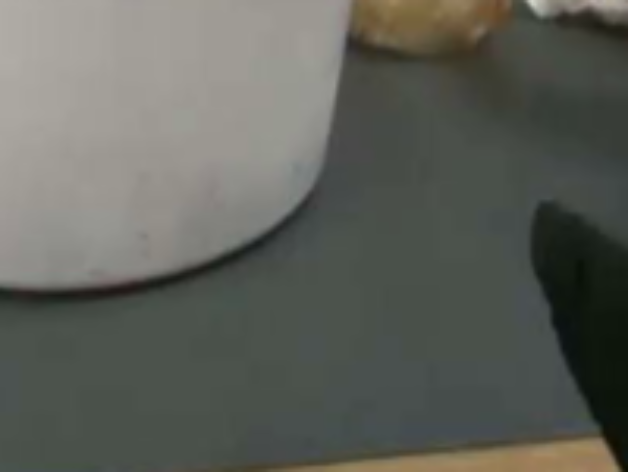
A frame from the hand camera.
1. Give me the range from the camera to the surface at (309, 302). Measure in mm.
Close to 237 millimeters.
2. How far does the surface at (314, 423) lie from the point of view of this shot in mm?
Close to 199 millimeters.
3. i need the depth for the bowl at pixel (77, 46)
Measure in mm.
Maybe 189 millimeters.
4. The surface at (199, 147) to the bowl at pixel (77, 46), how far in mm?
Best guess: 44 millimeters.
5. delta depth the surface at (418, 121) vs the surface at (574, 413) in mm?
About 137 millimeters.
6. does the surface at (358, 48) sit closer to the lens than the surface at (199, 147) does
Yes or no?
no
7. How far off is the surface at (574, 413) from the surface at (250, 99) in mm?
I get 105 millimeters.
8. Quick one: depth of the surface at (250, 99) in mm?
Approximately 224 millimeters.
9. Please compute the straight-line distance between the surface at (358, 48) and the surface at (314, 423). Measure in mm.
Roughly 242 millimeters in a straight line.
